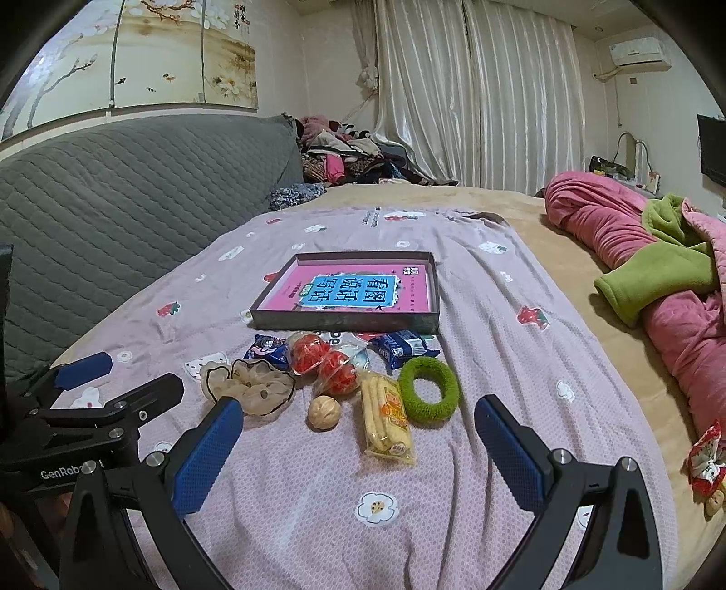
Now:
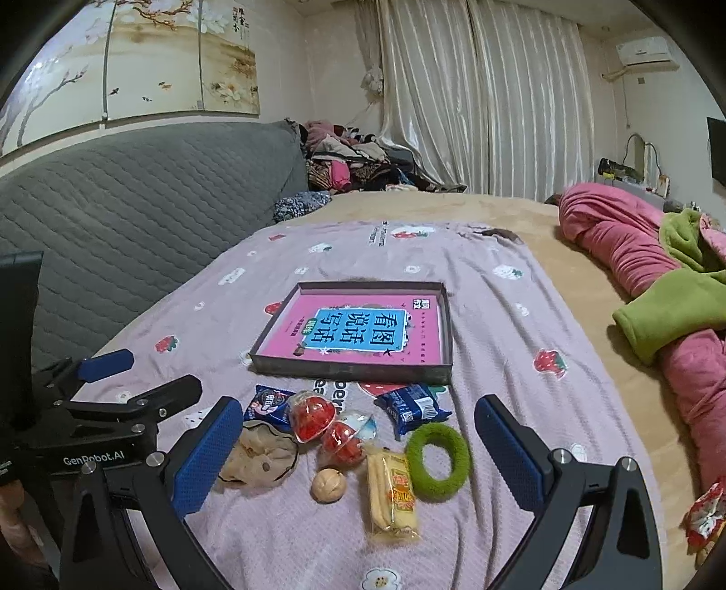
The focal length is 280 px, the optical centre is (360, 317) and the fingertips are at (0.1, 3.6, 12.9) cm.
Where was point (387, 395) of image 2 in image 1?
[379, 337]
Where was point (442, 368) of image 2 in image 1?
[430, 316]
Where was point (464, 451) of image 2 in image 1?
[453, 381]
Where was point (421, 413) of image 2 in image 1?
[411, 350]
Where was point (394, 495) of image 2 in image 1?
[387, 409]
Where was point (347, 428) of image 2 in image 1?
[342, 355]
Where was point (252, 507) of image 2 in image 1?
[246, 438]
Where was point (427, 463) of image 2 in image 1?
[419, 390]
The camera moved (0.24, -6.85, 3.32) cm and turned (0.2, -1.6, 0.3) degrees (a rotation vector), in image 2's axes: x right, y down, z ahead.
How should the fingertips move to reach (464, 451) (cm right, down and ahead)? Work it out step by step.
In image 1: (453, 381)
Lens distortion: too large to triangulate
Estimated depth ≈ 25.1 cm
Right of the camera ≈ 10.8 cm
Down from the camera ≈ 13.9 cm
Offset = (right, down, depth) − fingertips = (10.8, 13.9, 25.1) − (0.1, 3.6, 12.9) = (10.7, 10.3, 12.2) cm
Between the fingers? no
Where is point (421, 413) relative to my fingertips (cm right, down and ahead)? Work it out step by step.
In image 1: (411, 350)
Lens distortion: too large to triangulate
Estimated depth ≈ 29.8 cm
Right of the camera ≈ 6.9 cm
Down from the camera ≈ 10.9 cm
Offset = (right, down, depth) − fingertips = (6.9, 10.9, 29.8) − (0.1, 3.6, 12.9) = (6.8, 7.3, 16.9) cm
Between the fingers? no
